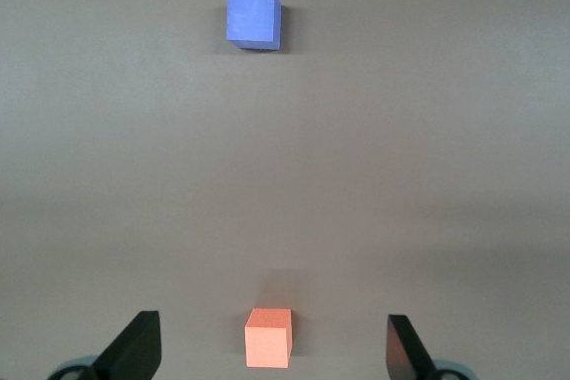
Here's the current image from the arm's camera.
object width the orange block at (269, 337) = 7 cm
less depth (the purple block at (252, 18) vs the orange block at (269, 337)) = The purple block
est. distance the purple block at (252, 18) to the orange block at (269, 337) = 43 cm
